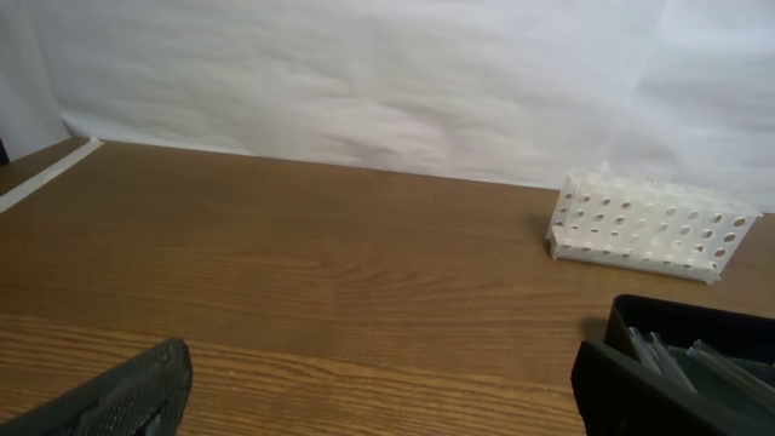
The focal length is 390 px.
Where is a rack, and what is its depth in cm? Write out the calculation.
Position in the image: (647, 224)
Edges: (555, 210), (741, 241)
Apparent size = sqrt((741 - 555)**2 + (241 - 210)**2) = 189 px
Actual size ~ 19.8 cm
Distance = focal length * actual size / apparent size = 390 * 19.8 / 189 = 40.9 cm
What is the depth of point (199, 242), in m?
0.433
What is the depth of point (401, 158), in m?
0.631
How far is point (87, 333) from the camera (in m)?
0.314
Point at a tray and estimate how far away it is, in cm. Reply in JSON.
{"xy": [692, 311], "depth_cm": 32.9}
